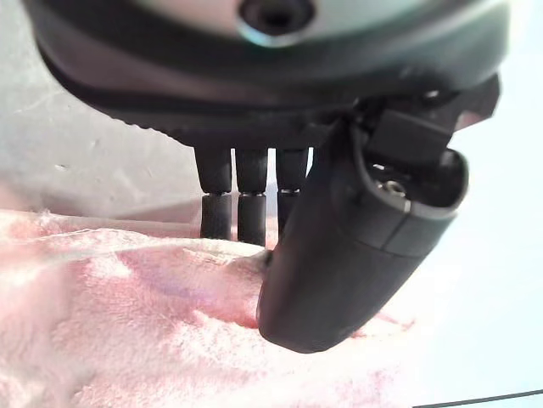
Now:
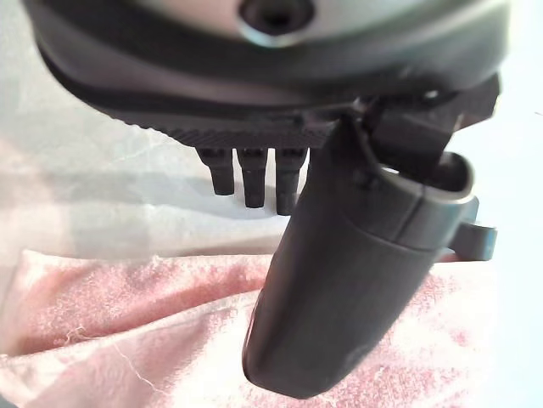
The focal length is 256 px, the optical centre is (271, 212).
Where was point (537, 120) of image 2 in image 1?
out of view
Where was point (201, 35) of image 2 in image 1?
on the gripper
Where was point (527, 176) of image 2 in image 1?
out of view
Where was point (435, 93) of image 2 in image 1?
on the gripper
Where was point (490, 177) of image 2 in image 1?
out of view
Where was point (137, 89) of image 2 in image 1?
on the gripper
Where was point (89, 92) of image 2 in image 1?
on the gripper
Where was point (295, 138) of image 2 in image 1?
on the gripper
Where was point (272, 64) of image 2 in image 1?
on the gripper
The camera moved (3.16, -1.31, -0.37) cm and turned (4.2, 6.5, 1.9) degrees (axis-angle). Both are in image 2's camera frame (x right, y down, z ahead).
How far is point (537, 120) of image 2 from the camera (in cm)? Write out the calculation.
In image 1: out of view, so can't triangulate
Depth ≈ 16.2 cm
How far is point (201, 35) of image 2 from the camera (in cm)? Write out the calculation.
In image 1: it moves with the camera, so can't triangulate
Depth ≈ 4.3 cm
